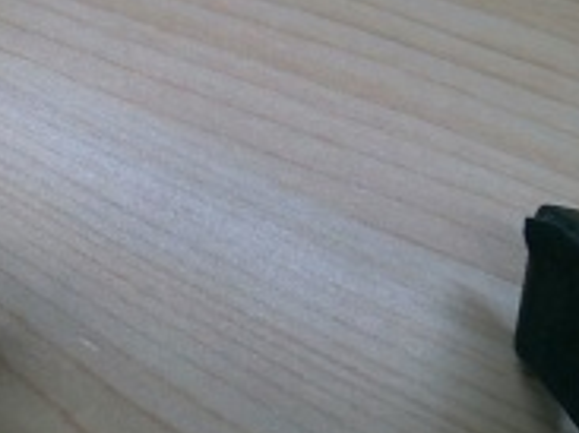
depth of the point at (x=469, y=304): 4.4 in
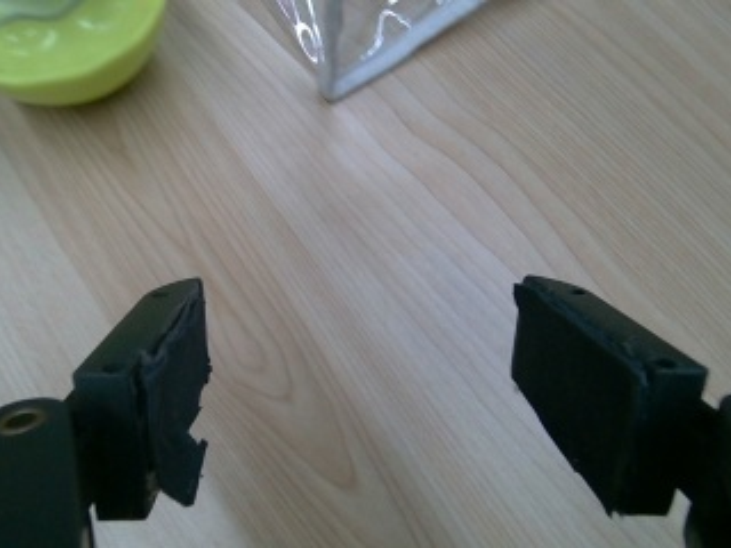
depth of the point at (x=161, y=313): 3.2 in
